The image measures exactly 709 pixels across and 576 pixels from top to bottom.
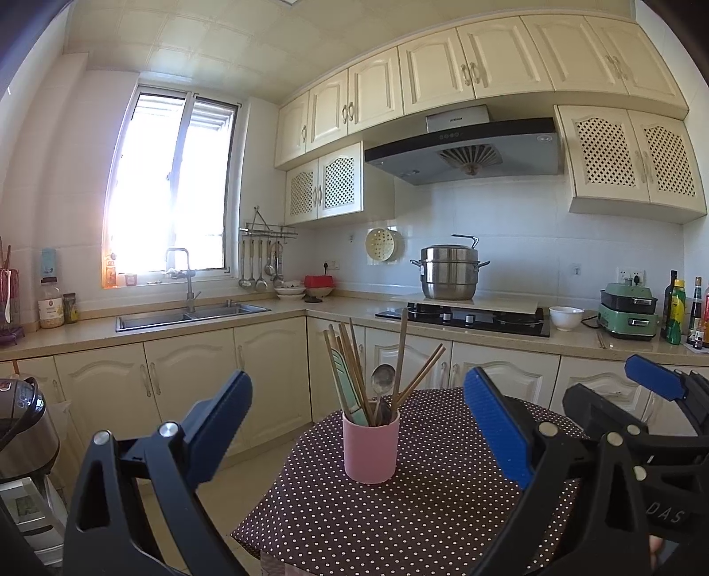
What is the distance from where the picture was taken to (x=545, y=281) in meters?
1.17

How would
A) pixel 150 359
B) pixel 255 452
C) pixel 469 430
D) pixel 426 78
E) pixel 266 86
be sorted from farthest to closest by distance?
pixel 266 86 > pixel 255 452 > pixel 426 78 > pixel 150 359 > pixel 469 430

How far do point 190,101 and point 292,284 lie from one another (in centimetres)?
162.0

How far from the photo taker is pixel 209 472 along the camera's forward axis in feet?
0.22

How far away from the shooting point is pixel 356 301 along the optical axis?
1.69m

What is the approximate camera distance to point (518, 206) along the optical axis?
1.23 meters

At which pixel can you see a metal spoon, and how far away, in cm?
[383,381], 38.3 cm

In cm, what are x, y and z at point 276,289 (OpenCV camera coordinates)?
(-52.0, -4.3, 175.2)

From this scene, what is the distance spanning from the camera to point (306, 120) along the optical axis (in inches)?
63.96

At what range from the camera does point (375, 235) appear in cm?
175.3

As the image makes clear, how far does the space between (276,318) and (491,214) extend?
1.27m

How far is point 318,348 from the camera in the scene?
1.35 m

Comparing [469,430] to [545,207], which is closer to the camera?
[469,430]

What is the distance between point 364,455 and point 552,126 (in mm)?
1136

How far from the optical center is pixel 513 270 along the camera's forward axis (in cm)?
128.1

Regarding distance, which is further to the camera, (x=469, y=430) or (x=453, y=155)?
(x=453, y=155)

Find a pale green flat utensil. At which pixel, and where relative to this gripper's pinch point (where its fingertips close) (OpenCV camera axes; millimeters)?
[348, 386], offset (-9, 90, 233)

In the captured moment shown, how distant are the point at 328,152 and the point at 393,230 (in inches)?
26.87

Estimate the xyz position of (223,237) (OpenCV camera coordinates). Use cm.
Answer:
(-89.6, -40.1, 167.5)
